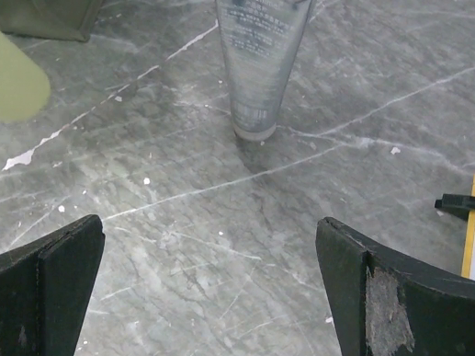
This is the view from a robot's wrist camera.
1. how far in front of the tool tip is the tube at pixel column 264, row 3, along the approach
A. 25 centimeters
B. 16 centimeters
B. 16 centimeters
2. gripper to the tube at pixel column 264, row 3: go left or go right?
A. left
B. right
B. right
